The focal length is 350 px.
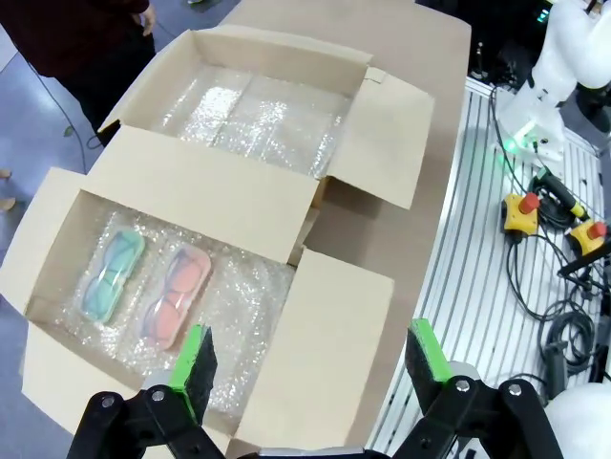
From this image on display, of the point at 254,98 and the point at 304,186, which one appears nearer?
the point at 304,186

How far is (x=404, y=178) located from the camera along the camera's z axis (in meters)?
0.46

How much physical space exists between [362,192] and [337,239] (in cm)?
9.4

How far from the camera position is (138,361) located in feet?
1.51

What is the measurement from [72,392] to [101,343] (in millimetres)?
115

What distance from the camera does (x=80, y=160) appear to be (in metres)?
1.61

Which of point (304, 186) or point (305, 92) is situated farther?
point (305, 92)

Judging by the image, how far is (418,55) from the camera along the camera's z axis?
695 millimetres

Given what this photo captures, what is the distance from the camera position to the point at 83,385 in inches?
14.09

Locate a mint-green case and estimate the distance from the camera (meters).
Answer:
(113, 275), 0.503 meters

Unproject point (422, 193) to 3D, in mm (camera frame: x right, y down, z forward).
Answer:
(201, -70, 567)

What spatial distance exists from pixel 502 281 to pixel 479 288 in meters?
0.06

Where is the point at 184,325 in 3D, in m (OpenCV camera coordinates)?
(-0.179, 0.135, 0.483)

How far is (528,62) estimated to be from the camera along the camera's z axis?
6.325 ft

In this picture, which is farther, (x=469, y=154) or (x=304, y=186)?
(x=469, y=154)

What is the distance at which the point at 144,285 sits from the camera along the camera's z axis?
1.644 feet

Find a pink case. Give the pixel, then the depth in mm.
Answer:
[176, 296], 498 mm

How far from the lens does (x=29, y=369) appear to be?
1.209ft

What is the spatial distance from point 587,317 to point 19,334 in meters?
2.19
